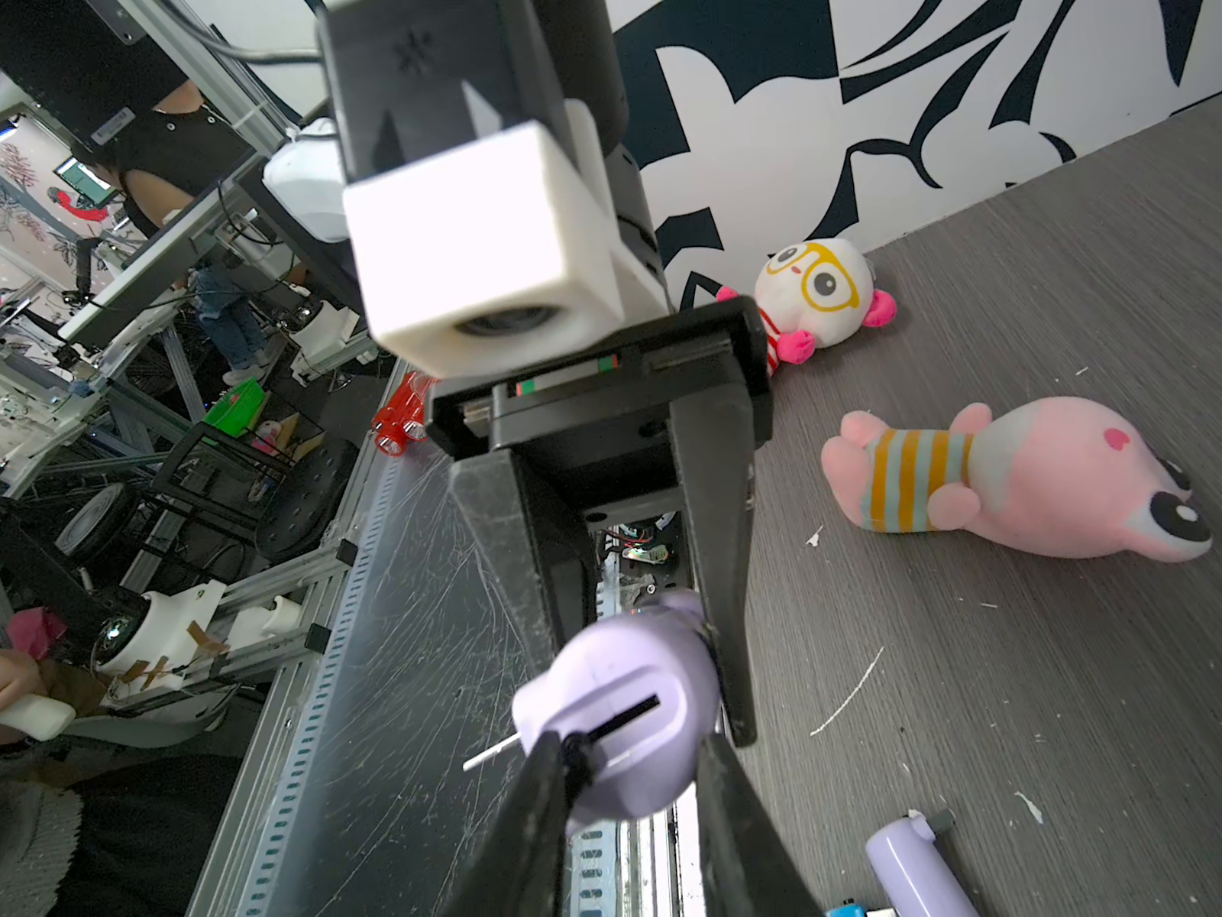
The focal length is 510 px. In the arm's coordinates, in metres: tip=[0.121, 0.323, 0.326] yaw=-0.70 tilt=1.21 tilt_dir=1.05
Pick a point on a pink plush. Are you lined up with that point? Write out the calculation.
Pink plush: at (1049, 479)
Going straight down, the gripper lands at: (646, 755)
Gap right in the image ≈ 0.157 m
Gap up in the image ≈ 0.169 m
Image right, in the arm's axes = (cos(yaw), sin(yaw)) = (cos(-0.70), sin(-0.70)) = (0.765, -0.644)
Image up, in the arm's axes = (-sin(yaw), cos(yaw)) = (0.644, 0.765)
Move = gap right × image right + gap up × image up = 0.157 × (0.765, -0.644) + 0.169 × (0.644, 0.765) = (0.229, 0.028) m
Target = tip + move = (0.121, 0.323) + (0.229, 0.028) = (0.350, 0.351) m
Length of the move = √(0.229² + 0.028²) = 0.231 m
Lined up (within 0.02 m)? 0.231 ≥ 0.02, so no
